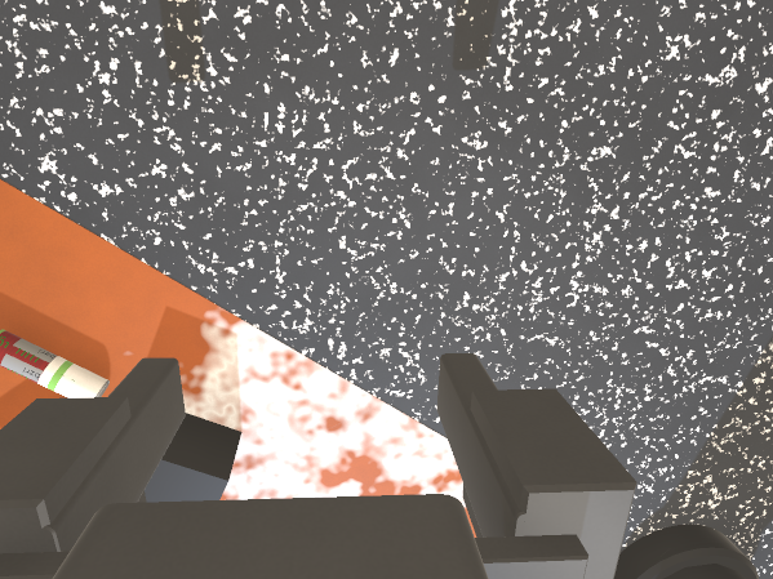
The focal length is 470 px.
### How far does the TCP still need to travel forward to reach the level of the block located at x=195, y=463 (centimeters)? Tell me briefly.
The block located at x=195, y=463: 3.3 centimetres.

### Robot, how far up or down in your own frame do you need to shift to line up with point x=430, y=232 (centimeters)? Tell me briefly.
3.9 centimetres up in the wrist view.

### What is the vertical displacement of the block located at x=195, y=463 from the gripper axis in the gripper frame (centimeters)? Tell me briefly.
5.6 centimetres down relative to the gripper axis.

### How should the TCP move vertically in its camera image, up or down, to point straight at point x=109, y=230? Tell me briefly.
Should be up.

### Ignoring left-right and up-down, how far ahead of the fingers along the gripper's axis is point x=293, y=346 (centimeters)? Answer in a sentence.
That'd be 6.7 centimetres.

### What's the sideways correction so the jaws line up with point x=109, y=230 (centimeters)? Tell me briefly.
From here, 8.9 centimetres to the left.

